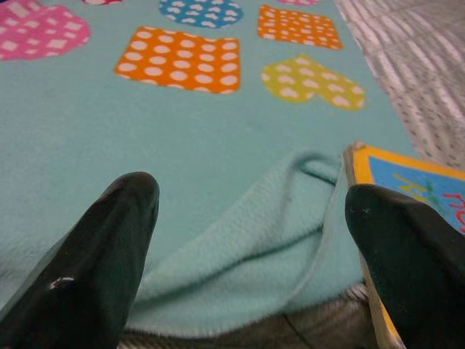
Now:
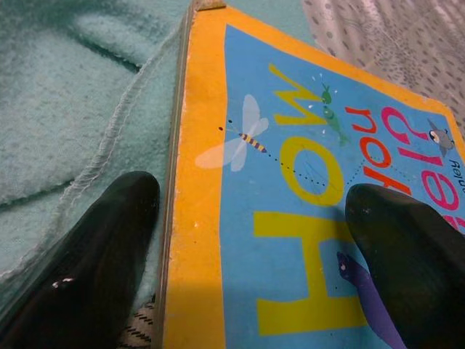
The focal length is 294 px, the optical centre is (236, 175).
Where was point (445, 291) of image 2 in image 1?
on the gripper
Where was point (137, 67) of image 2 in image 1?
[331, 178]
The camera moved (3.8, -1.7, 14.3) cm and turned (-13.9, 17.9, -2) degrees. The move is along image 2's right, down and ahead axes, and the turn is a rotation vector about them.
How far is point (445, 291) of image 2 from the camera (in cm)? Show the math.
In image 1: it moves with the camera, so can't triangulate
Depth: about 5.8 cm
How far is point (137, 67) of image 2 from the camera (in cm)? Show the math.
In image 1: (331, 178)
Lens distortion: small
With the camera's turn undone = (331, 178) rotated by (13.9, -17.9, 2) degrees = (238, 108)
Parallax in x = 238 - 137 = 101 px
Pixels from centre = 238 - 236 = 2 px
Depth = (focal length * move right - pixels from centre * move ahead) / parallax = (294 * 3.8 - 2 * 14.3) / 101 = (1117.2 - 28.6) / 101 = 1088.6 / 101 = 10.8 cm
